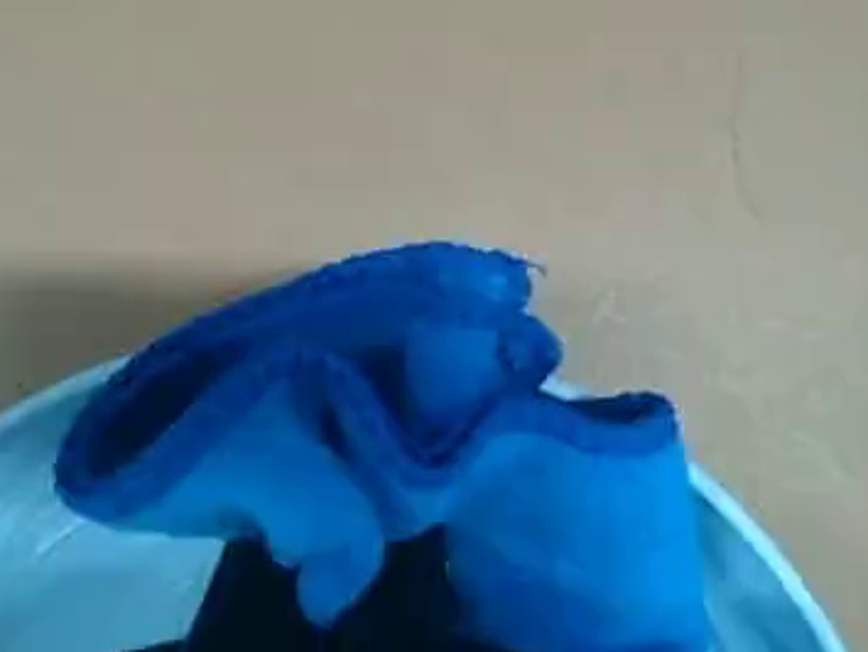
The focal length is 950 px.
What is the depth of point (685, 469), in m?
0.139
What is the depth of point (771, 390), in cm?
18.2
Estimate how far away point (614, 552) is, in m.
0.134
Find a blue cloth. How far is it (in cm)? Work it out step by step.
Position in the image: (354, 408)
Endpoints: (143, 352), (694, 530)
Apparent size = √((694 - 143)² + (530 - 352)²) = 579 px
Physical size ≈ 8.6 cm
Distance from the camera = focal length × physical size / apparent size = 950 × 8.6 / 579 = 14.1 cm
